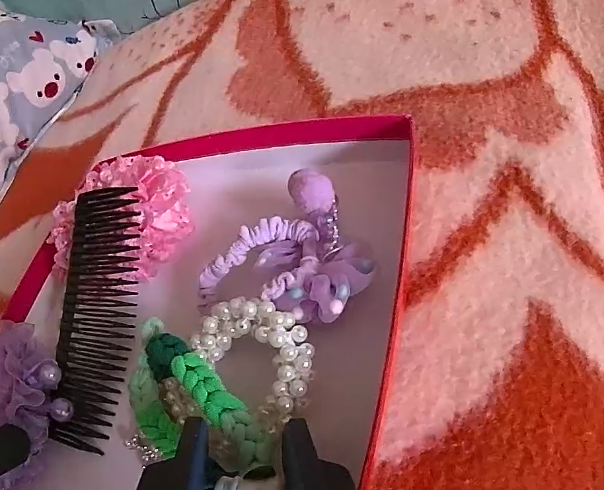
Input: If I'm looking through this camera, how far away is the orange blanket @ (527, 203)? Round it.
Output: Maybe 18 cm.
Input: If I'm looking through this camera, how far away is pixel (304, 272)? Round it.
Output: Maybe 15 cm.
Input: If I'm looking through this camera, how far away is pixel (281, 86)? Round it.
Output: Maybe 27 cm.
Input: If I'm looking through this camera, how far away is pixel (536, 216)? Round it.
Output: Maybe 17 cm.
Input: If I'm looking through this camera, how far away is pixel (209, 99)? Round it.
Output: Maybe 29 cm.
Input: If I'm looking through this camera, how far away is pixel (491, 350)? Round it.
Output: Maybe 14 cm.
